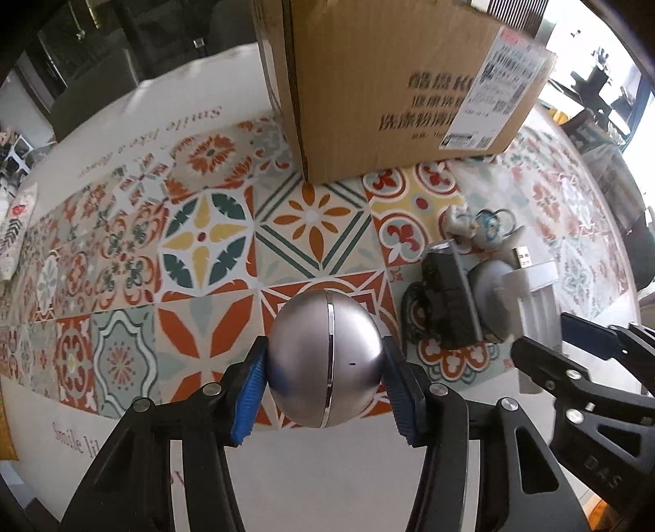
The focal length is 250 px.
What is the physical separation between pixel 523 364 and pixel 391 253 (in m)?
0.118

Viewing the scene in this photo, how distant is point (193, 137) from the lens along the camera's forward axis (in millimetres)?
225

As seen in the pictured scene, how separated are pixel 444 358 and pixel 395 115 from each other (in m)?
0.169

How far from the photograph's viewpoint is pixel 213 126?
9.02 inches

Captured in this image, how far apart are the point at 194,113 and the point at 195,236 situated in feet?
0.656

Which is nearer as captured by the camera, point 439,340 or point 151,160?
point 439,340

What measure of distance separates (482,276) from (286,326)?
0.132m

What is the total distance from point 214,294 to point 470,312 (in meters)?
0.174

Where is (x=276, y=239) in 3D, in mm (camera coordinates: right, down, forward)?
(-36, -29, 182)

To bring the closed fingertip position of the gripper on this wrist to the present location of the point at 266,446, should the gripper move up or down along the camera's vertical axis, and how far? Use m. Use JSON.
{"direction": "down", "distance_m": 0.079}

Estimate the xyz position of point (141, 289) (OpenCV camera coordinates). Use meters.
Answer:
(-0.156, 0.009, 0.173)

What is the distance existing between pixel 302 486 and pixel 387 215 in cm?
21.2

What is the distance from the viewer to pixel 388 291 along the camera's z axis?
0.560 ft

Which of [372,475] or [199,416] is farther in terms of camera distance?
[372,475]

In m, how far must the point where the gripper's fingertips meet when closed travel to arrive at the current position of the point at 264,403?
0.065

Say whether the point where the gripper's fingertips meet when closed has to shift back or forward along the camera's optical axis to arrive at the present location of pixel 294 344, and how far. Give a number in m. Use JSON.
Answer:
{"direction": "back", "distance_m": 0.034}

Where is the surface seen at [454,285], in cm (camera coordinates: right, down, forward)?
(8.1, 0.4, 14.3)

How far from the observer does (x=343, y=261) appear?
0.177 metres

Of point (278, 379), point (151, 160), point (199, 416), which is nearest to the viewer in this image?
point (199, 416)

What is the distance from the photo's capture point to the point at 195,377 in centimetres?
15.3

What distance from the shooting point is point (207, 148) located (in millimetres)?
217

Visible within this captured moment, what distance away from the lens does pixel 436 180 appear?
0.200 metres

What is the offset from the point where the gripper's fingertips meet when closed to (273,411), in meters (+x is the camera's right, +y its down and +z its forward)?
(-0.034, 0.053, 0.017)

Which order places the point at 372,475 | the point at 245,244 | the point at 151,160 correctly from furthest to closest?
the point at 151,160, the point at 245,244, the point at 372,475

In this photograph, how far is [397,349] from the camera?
0.105 m

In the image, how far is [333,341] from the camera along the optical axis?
3.80 inches

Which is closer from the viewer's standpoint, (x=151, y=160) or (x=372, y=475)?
(x=372, y=475)
